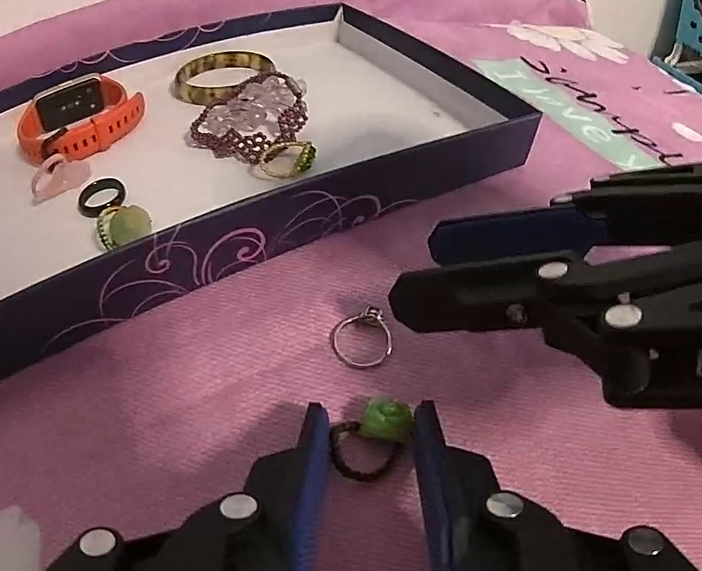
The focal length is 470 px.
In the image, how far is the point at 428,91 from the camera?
0.26m

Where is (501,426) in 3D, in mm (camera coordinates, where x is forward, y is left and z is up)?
(133, -45, -42)

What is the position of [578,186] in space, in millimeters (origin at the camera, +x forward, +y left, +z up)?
(221, -118, 53)

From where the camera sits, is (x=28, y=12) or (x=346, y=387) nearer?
(x=346, y=387)

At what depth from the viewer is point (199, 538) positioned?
0.228ft

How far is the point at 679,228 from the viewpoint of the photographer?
12.4 centimetres

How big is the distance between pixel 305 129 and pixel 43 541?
8.27 inches

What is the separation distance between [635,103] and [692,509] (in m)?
0.32

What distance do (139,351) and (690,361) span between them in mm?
148

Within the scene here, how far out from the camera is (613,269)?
3.51 inches

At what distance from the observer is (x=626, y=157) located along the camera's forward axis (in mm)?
251

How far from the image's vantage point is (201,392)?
0.438ft

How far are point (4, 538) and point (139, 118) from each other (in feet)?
0.68

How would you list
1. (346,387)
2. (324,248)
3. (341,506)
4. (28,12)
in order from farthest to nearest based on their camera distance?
(28,12) → (324,248) → (346,387) → (341,506)

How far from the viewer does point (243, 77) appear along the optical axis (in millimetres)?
267

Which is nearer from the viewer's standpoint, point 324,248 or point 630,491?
point 630,491

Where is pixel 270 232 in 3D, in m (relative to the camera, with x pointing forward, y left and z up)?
(0.159, 0.028, 0.018)

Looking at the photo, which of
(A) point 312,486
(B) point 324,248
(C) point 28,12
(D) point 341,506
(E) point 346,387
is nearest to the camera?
(A) point 312,486

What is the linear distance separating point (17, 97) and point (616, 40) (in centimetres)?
83.4

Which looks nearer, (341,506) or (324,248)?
(341,506)

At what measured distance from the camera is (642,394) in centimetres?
7.5

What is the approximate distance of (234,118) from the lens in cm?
21.4

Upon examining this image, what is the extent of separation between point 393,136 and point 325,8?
0.469 feet
